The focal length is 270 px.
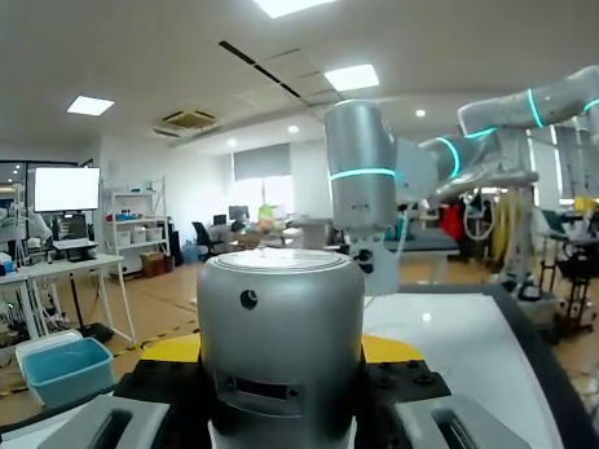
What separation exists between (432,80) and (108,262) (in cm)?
412.6

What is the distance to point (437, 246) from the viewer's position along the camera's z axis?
152.6 cm

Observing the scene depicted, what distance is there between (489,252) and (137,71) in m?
5.407

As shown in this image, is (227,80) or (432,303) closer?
(432,303)

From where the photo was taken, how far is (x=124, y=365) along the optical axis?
4.805 ft

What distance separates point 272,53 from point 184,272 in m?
3.702

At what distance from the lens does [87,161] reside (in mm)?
4055

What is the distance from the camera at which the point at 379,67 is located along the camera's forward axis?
280.5 centimetres

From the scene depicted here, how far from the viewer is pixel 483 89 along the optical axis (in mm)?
3024

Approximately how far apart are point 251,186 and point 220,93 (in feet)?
9.080

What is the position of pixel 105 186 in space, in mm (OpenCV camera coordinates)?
(-3423, -653, 3934)

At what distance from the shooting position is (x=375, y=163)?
0.363 meters

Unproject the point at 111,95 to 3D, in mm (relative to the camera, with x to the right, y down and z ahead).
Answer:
(-2360, -1640, 2582)

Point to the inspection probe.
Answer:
[281,302]

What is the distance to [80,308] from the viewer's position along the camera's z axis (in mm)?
2383

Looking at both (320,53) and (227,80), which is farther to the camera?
(227,80)

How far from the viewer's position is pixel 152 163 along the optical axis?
4799 millimetres

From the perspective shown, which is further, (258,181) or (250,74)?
(258,181)
